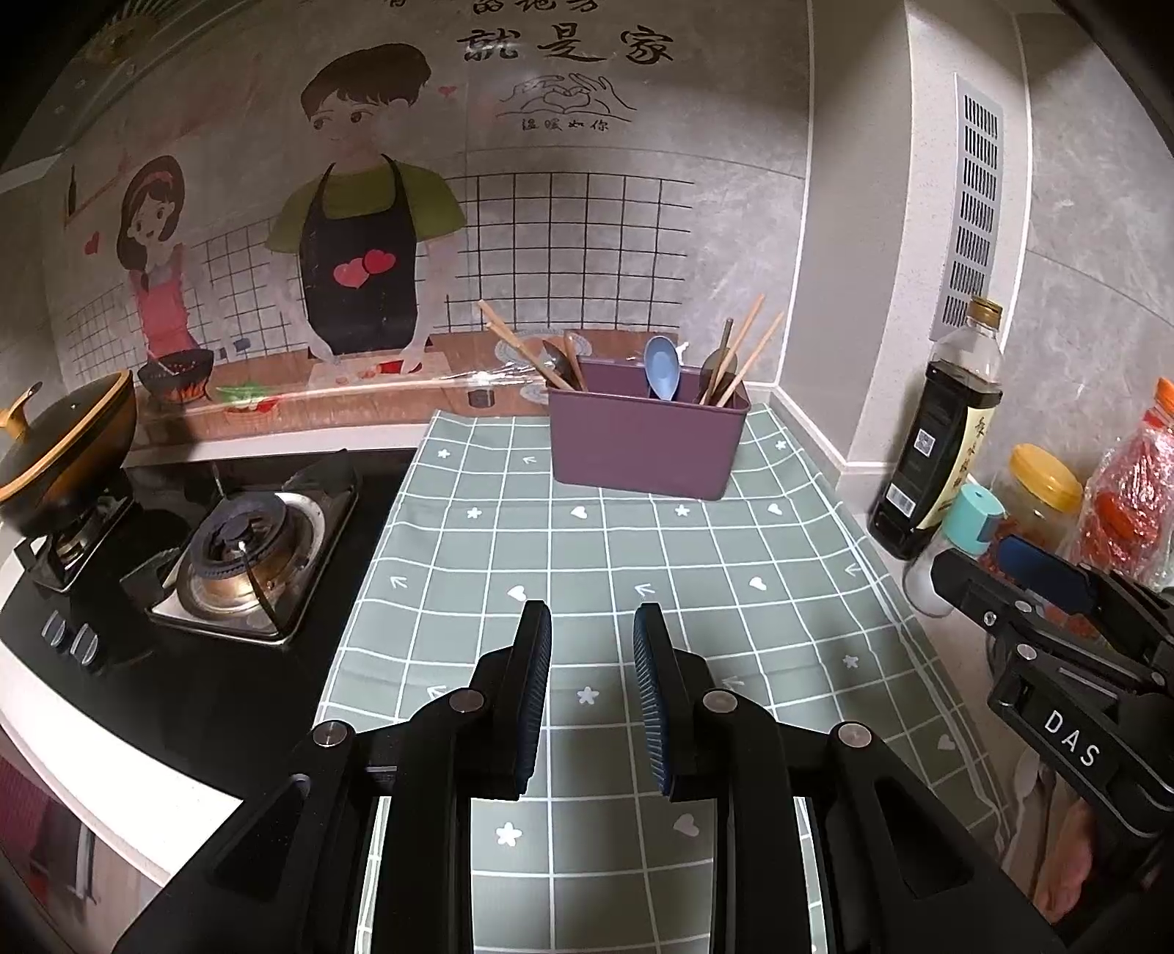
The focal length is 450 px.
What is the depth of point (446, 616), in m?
0.324
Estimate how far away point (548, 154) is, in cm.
39.1
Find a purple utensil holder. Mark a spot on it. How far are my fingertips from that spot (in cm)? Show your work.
Where the fingertips would meet: pixel (588, 613), depth ≈ 13.1 cm
Purple utensil holder: pixel (621, 439), depth ≈ 42.4 cm
Ahead = object depth - fingertip depth = 42.4 - 13.1 = 29.3 cm
Right of the fingertips ≈ 3.1 cm
Down from the fingertips ≈ -8.8 cm
Total distance = √(ahead² + right² + down²) = √(29.3² + 3.1² + (-8.8)²) = 30.7 cm
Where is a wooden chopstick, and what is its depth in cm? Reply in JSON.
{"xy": [495, 323], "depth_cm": 38.3}
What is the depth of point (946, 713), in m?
0.227
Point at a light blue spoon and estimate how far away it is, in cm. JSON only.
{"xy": [662, 365], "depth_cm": 43.5}
